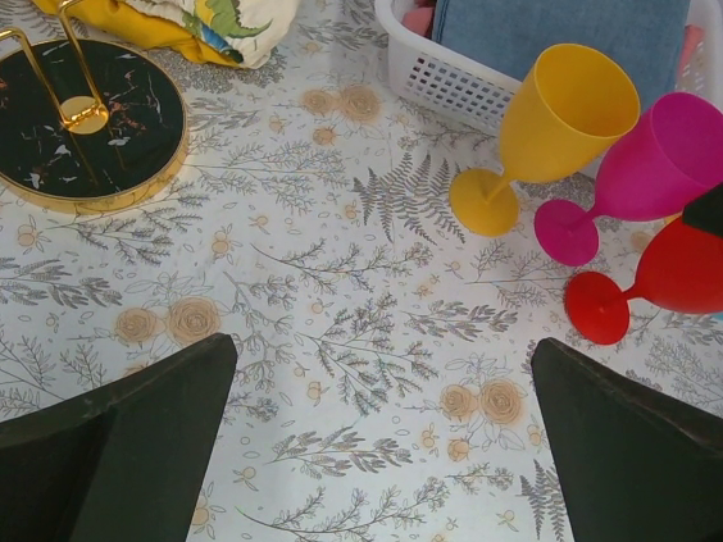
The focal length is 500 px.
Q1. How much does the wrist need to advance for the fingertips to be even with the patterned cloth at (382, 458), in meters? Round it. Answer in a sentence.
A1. The patterned cloth at (382, 458) lies ahead of the gripper tips, along the gripper axis, by 0.06 meters.

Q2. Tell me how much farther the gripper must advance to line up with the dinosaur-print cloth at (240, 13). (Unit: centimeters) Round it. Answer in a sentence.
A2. The gripper's remaining advance to be level with the dinosaur-print cloth at (240, 13) is 37 centimeters.

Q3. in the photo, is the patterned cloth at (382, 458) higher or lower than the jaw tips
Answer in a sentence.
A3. In the photo, the patterned cloth at (382, 458) appears lower than the jaw tips.

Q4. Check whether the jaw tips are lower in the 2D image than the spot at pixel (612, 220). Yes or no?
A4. Yes.

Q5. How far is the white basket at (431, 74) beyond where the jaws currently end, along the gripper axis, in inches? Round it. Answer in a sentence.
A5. Along where the gripper points, the separation between its tips and the white basket at (431, 74) is 14 inches.

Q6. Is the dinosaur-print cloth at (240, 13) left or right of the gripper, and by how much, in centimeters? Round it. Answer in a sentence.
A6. The side-to-side move that centers the gripper on the dinosaur-print cloth at (240, 13) is 12 centimeters to the left.

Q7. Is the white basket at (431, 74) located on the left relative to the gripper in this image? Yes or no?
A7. No.

